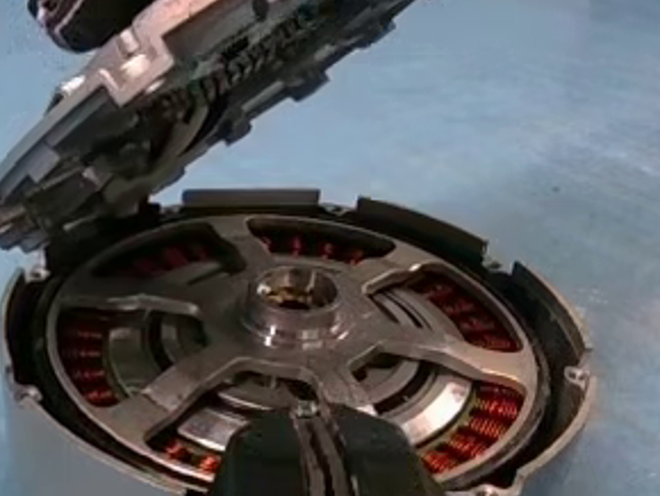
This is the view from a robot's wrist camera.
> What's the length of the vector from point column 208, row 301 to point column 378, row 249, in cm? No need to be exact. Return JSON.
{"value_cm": 4}
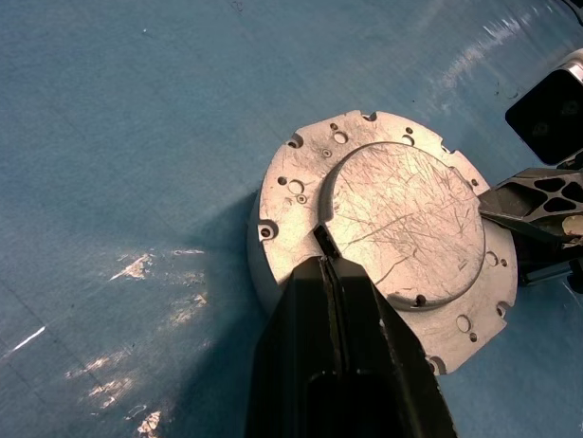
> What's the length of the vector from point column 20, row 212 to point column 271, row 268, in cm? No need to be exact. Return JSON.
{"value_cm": 8}
